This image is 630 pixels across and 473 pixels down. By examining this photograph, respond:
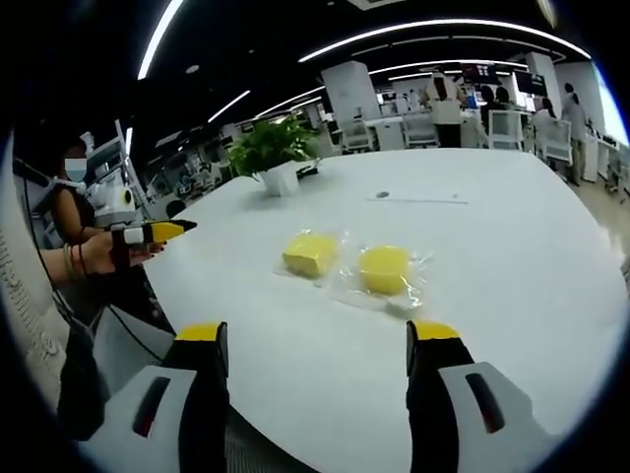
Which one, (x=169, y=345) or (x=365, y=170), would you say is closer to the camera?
(x=169, y=345)

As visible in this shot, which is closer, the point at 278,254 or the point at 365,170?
the point at 278,254

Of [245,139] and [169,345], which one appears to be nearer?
[169,345]

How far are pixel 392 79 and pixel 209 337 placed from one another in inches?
264.11

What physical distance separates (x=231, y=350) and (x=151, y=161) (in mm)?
6398

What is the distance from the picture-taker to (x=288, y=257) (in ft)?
1.301

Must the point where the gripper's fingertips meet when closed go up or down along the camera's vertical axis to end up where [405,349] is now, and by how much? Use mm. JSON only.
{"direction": "down", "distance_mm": 86}

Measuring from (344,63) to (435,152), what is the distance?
5310 millimetres

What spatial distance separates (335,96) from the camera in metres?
4.636

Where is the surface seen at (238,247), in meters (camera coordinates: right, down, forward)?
(-0.228, 0.043, 0.581)

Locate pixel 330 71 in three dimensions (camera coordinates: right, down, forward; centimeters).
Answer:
(37.5, -433.6, 434.0)

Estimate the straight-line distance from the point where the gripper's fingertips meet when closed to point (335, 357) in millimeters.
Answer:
147

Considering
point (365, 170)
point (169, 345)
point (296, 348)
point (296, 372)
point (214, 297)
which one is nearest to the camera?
point (296, 372)

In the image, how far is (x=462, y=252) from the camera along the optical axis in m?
0.299

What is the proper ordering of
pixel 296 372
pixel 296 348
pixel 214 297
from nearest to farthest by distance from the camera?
1. pixel 296 372
2. pixel 296 348
3. pixel 214 297

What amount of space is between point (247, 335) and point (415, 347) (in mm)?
298

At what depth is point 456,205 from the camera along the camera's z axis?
420 mm

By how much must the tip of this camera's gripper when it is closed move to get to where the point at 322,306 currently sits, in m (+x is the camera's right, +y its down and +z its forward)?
(-0.002, 0.060, 0.184)

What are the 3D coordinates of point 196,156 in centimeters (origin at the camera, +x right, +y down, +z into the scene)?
(-360.8, -231.6, 521.1)

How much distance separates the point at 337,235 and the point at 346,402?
356mm

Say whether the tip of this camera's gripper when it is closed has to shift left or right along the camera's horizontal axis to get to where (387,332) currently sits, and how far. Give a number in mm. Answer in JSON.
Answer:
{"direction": "right", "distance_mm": 81}

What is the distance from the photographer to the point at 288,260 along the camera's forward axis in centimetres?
40.1

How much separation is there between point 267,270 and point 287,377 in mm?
255

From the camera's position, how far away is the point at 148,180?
423.8 centimetres

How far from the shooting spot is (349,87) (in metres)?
4.449

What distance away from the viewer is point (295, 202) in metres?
0.749

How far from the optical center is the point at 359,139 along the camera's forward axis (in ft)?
10.270
